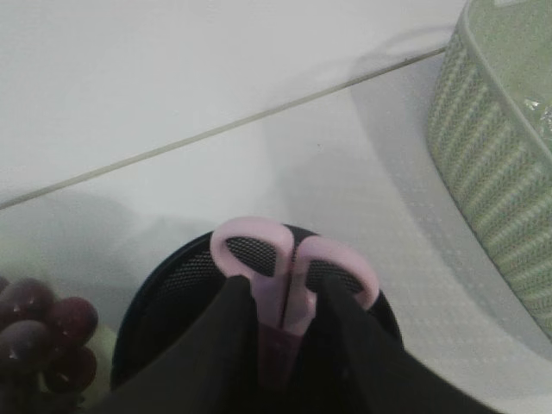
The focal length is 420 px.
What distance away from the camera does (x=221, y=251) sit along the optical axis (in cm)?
13.0

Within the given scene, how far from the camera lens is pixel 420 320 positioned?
0.228 m

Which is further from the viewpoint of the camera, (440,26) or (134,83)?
(440,26)

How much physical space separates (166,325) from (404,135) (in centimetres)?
20.9

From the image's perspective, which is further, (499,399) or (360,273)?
(499,399)

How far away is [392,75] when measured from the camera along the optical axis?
0.309 metres

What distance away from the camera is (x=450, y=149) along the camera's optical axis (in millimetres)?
238

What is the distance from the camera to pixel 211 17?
0.325 metres

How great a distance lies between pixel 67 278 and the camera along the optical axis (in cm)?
22.9

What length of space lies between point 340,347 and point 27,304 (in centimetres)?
11.8

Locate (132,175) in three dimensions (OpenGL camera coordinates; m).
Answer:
(-0.087, 0.011, -0.258)

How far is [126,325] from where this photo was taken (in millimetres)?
122

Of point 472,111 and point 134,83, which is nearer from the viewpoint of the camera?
point 472,111

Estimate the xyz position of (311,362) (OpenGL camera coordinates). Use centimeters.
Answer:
(1.0, -4.9, -12.3)

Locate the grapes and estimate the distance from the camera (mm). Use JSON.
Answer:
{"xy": [44, 335], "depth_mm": 141}

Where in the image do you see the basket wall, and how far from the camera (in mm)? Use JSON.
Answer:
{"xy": [492, 155], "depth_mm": 201}

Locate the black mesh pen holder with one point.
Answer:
[165,293]

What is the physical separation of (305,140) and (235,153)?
0.154 ft

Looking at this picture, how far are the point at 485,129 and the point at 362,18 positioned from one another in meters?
0.174

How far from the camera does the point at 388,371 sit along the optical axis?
73 millimetres
